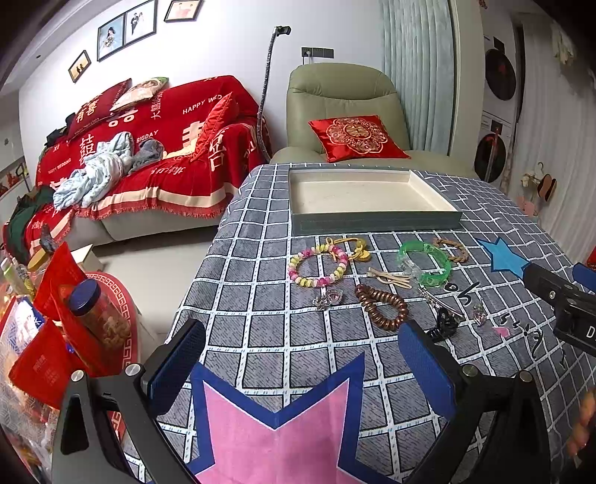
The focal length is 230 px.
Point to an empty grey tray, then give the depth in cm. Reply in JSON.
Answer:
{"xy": [373, 222], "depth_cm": 31.9}

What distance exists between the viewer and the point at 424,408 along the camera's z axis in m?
0.135

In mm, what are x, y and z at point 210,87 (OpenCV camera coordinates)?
(-620, -1152, 1183)

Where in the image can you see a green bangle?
(425, 263)

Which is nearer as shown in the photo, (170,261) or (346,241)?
(346,241)

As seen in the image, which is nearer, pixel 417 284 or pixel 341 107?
pixel 417 284

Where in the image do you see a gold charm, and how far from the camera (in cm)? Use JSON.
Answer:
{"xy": [359, 250], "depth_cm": 28.5}

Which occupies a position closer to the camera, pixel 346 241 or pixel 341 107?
pixel 346 241

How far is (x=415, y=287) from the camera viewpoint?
240 millimetres

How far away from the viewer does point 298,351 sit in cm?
19.1

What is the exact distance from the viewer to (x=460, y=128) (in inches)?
39.67

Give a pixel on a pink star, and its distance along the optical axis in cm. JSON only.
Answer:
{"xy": [276, 439], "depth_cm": 12.8}

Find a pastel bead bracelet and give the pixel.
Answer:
(317, 265)

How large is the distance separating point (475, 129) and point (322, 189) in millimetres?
1415

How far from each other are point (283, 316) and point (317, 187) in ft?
1.011

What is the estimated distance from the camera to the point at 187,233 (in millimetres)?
1350

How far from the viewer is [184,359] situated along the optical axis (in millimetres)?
82

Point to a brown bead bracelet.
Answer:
(381, 306)

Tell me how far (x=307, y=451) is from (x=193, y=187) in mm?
1066

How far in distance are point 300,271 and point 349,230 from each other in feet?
0.340

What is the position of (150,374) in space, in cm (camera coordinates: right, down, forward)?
(-5.3, 4.3, 6.1)

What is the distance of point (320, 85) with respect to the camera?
111.3 centimetres

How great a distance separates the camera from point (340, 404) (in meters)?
0.149
